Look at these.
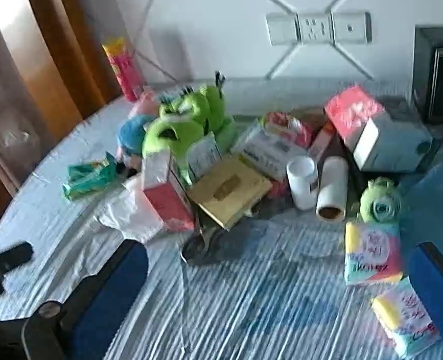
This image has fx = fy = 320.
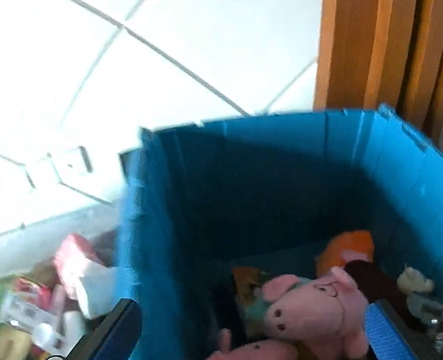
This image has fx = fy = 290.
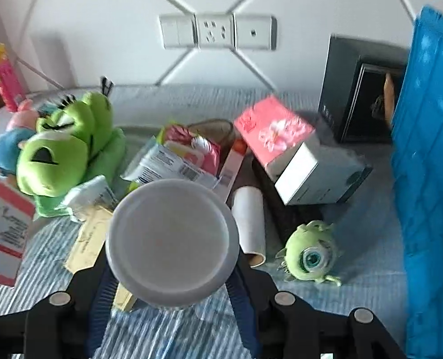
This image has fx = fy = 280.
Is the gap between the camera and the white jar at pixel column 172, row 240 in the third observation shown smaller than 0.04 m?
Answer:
No
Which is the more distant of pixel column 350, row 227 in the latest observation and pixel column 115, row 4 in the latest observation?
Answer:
Pixel column 115, row 4 in the latest observation
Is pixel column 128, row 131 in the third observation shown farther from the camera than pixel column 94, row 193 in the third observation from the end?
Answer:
No
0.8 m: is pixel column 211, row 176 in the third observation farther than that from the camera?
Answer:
No
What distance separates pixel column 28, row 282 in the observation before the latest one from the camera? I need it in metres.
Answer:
0.464 m
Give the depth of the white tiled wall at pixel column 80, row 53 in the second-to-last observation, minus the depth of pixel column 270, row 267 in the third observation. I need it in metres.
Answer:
0.206 m
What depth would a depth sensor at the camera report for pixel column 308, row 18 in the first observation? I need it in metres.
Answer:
0.666 m
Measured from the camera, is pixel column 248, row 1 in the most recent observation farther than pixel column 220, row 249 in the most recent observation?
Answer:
Yes
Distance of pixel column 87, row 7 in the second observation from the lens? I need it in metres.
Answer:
0.493 m
